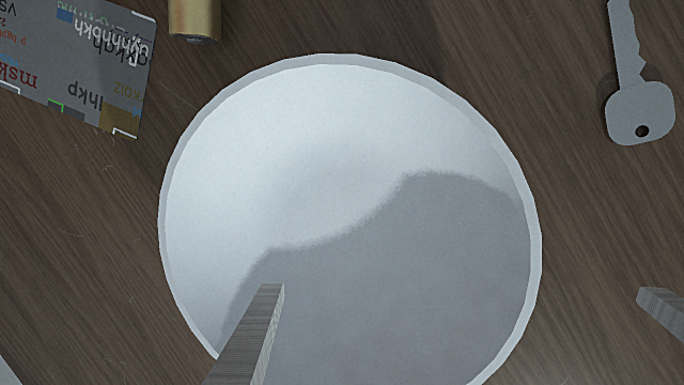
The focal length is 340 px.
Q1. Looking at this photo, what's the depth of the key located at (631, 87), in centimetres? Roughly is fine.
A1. 11 cm.

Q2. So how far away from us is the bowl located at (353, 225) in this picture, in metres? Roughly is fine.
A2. 0.14 m.

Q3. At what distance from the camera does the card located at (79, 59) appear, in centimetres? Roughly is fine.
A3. 15 cm.

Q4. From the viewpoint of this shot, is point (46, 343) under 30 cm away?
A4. Yes.

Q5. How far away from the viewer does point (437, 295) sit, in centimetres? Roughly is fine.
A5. 13 cm.

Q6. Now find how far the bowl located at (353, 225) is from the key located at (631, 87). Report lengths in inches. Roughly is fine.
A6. 4 in.

